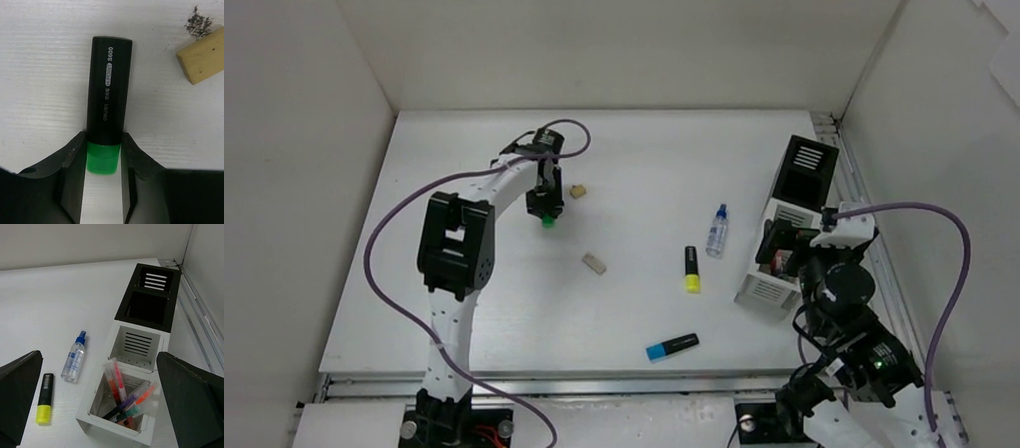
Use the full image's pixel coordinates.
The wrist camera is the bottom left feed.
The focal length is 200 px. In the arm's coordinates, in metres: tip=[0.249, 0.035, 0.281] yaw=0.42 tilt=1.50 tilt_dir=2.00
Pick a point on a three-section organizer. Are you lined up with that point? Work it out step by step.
Three-section organizer: at (109, 430)
Where the gripper would land, going straight down: (106, 421)
Offset right in the picture ~ 0.006 m
Offset up in the picture ~ -0.027 m
Picture right, in the arm's axes = (cos(yaw), sin(yaw)) = (cos(0.42), sin(0.42)) = (0.913, 0.408)
Picture up, in the arm's axes = (-sin(yaw), cos(yaw)) = (-0.408, 0.913)
Move = offset right * picture right + offset up * picture up = 0.006 * (0.913, 0.408) + (-0.027) * (-0.408, 0.913) = (0.016, -0.022) m
Goal = tip + move = (0.249, 0.035) + (0.016, -0.022) = (0.265, 0.013) m
Length of the move = sqrt(0.016**2 + (-0.022)**2) = 0.027 m
Lined up (within 0.02 m)? 0.027 >= 0.02, so no
